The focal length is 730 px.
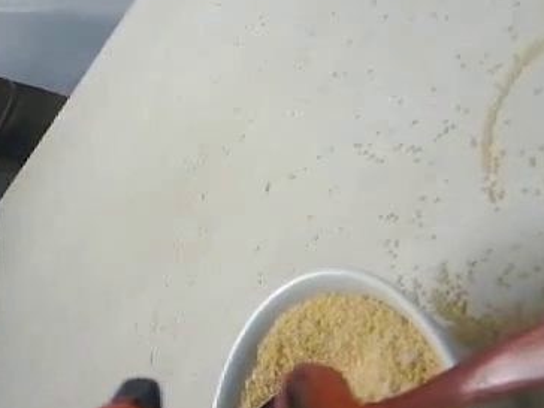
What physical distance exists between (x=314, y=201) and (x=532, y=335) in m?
0.180

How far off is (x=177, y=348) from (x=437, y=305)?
19.4cm

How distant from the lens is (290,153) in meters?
0.354

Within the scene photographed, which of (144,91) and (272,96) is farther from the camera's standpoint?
(144,91)

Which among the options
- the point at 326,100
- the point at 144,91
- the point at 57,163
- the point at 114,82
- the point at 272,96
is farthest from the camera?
the point at 57,163

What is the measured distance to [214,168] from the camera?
0.413m

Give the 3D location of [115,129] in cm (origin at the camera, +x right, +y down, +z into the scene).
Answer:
(-11.8, -5.6, 55.1)

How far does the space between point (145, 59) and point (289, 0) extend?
175mm

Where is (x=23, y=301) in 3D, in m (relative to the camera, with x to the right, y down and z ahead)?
(-0.233, 0.091, 0.674)

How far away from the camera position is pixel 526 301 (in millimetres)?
235

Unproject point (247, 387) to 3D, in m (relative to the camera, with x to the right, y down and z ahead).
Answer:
(-0.009, 0.067, 0.265)

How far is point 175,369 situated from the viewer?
0.411 meters

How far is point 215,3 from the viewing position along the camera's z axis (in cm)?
44.8

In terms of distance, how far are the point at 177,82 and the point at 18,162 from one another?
49.3cm

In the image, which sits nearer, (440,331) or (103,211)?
(440,331)

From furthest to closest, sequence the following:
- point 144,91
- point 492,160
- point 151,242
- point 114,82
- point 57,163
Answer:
point 57,163
point 114,82
point 144,91
point 151,242
point 492,160

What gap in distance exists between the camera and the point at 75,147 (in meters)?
0.619

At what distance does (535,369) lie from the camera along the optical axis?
15.6 cm

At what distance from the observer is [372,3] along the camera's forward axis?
0.323m

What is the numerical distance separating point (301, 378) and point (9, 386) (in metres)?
0.624

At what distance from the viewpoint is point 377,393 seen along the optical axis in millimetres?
216

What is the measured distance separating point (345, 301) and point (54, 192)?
47.5 centimetres
